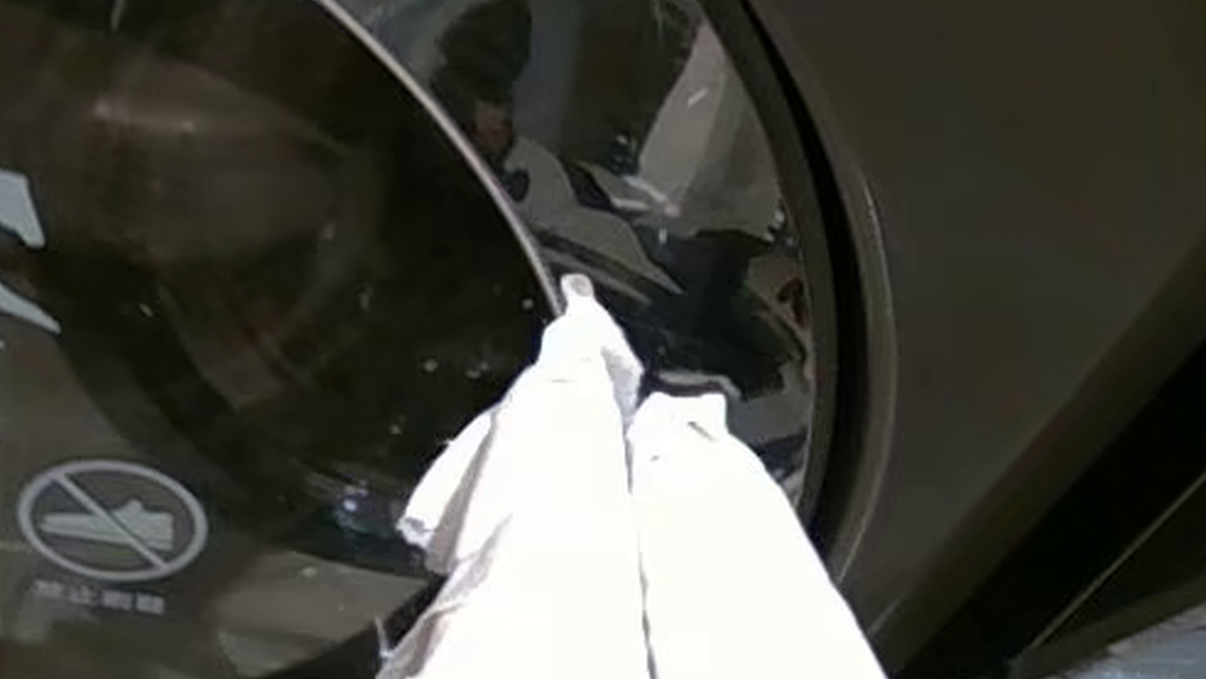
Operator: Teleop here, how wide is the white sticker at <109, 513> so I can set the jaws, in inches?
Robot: 2.1
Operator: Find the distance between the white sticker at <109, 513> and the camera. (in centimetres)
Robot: 46.1
